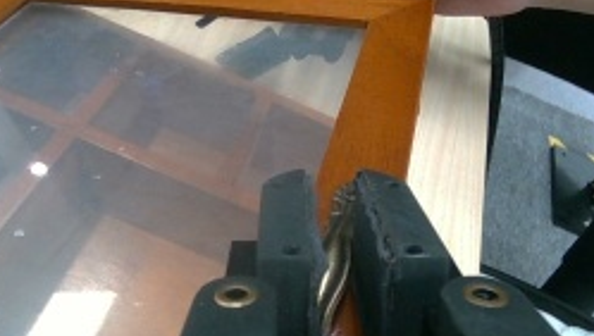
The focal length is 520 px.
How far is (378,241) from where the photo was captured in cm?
8.4

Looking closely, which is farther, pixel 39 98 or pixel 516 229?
pixel 516 229

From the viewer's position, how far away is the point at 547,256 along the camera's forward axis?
128.0 centimetres

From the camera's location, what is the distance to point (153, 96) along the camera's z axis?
0.681 feet

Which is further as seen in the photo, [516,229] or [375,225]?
[516,229]

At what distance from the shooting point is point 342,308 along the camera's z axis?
0.097m

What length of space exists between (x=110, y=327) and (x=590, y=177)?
64.06 inches

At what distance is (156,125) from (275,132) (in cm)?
4.6

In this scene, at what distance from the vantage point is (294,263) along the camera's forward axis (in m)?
0.078

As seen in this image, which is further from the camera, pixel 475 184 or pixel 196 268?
pixel 475 184

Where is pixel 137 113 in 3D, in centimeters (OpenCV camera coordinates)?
(-6.3, -2.1, 20.1)

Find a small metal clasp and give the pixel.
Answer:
[330,263]

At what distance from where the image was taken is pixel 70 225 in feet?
0.545

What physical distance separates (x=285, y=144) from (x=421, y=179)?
16.1 centimetres

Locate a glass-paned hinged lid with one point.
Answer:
(75, 170)

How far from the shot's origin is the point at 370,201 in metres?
0.096

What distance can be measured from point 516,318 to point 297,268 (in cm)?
3.1

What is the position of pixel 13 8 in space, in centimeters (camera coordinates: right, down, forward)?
(-13.7, -7.7, 24.7)

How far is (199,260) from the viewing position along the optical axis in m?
0.156
